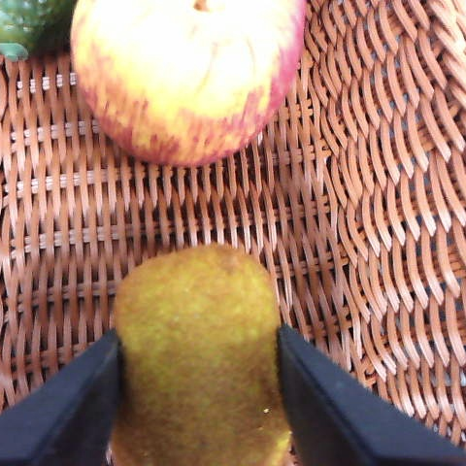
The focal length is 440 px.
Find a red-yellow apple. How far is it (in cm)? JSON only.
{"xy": [189, 68], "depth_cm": 11.5}
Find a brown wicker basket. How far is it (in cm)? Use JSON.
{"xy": [388, 194], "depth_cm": 15.6}
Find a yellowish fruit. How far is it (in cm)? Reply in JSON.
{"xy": [199, 359], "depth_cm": 10.9}
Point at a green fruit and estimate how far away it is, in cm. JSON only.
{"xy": [15, 18], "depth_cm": 14.5}
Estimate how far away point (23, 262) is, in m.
0.162
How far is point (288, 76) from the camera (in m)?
0.129
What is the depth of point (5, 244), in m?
0.162
